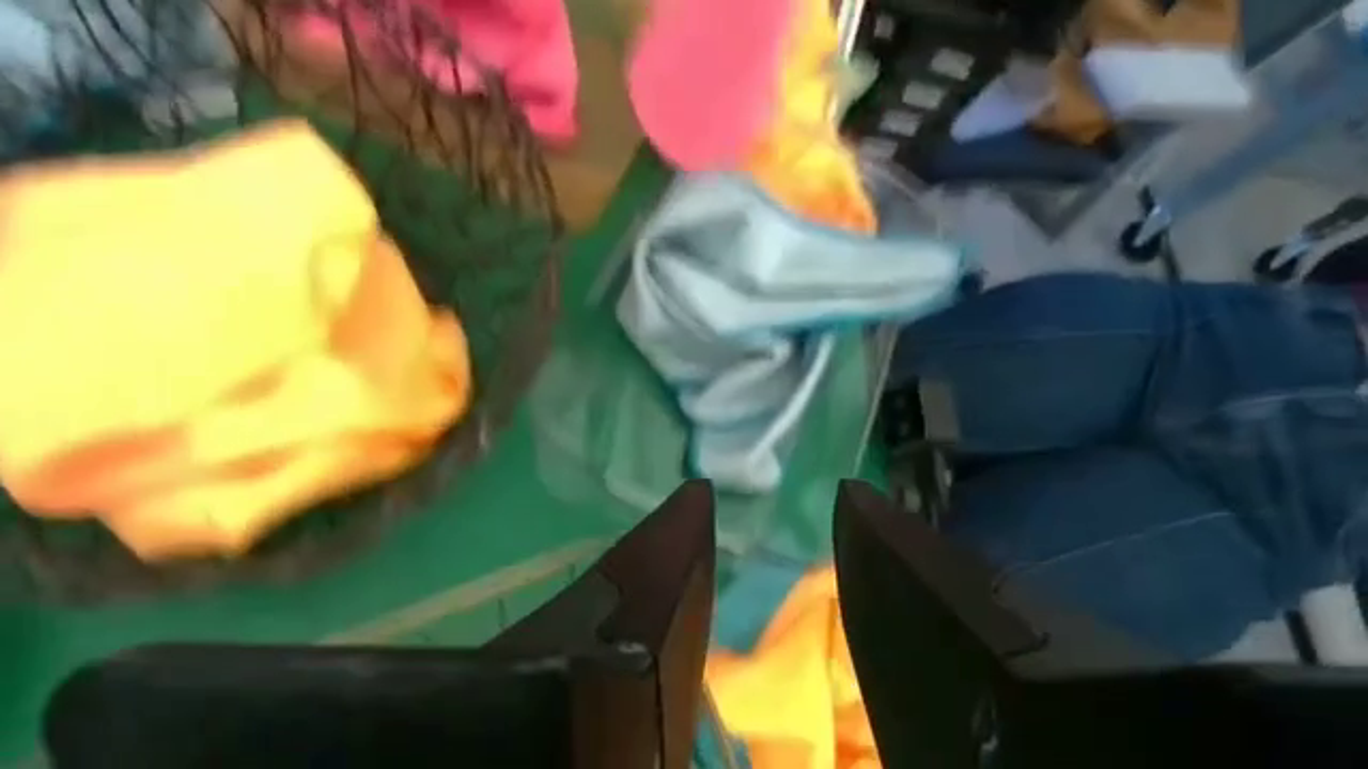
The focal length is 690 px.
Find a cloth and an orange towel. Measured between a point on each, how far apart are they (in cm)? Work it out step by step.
Cloth: at (236, 364), depth ≈ 26.2 cm
Orange towel: at (785, 691), depth ≈ 30.5 cm
Difference across the image ≈ 25.9 cm
Depth difference = 30.5 - 26.2 = 4.3 cm
Straight-line distance = √(difference across the image² + depth difference²) = √(25.9² + 4.3²) = 26.3 cm
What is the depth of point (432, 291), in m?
0.393
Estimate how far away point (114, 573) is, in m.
0.274
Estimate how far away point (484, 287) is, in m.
0.397
